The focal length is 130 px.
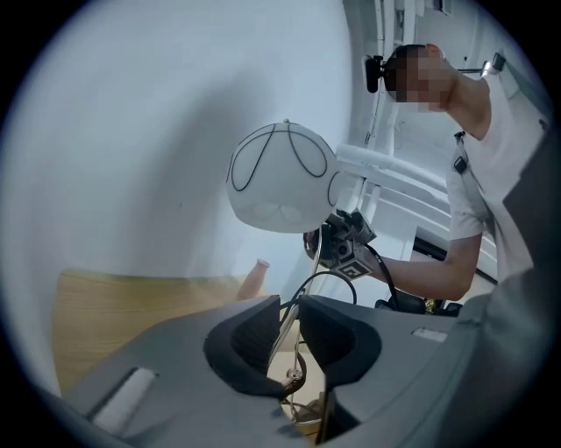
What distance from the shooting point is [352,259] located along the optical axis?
21.2 centimetres

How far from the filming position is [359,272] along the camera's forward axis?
22.3 cm

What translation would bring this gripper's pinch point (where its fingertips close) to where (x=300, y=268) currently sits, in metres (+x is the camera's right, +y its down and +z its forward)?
(0.183, 0.432, 1.307)

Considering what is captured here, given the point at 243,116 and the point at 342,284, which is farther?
the point at 342,284

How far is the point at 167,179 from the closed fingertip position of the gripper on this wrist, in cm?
27.7

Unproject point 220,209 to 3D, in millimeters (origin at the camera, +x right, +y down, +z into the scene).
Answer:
(-171, -41, 342)

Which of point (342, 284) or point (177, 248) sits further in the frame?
point (342, 284)

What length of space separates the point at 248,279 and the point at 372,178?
149.6cm

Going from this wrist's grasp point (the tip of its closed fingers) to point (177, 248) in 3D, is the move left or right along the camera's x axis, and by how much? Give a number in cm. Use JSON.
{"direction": "left", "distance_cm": 26.2}

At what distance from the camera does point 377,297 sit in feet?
3.626

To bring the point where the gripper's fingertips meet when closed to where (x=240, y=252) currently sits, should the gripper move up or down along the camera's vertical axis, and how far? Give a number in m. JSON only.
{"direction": "down", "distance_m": 0.057}

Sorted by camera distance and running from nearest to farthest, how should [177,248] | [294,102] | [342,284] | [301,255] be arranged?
[177,248]
[294,102]
[342,284]
[301,255]

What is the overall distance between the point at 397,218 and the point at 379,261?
1.503 metres

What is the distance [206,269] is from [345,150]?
4.789 ft

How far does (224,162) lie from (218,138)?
0.191 ft

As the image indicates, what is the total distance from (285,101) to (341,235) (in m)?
0.465

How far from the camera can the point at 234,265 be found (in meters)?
0.499

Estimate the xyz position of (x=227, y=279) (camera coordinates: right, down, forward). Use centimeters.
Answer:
(-21.1, 21.1, 46.2)

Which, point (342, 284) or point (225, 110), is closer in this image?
point (225, 110)

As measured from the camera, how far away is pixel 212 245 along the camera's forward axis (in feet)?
1.212

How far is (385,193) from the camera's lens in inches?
52.37

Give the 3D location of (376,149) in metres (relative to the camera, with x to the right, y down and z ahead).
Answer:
(1.175, -0.952, 1.327)

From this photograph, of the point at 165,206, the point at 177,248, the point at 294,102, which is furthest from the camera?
the point at 294,102

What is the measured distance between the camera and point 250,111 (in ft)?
0.900

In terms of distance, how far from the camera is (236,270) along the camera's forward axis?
52.0cm

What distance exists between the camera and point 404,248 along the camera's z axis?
1.154m

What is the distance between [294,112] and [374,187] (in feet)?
4.262
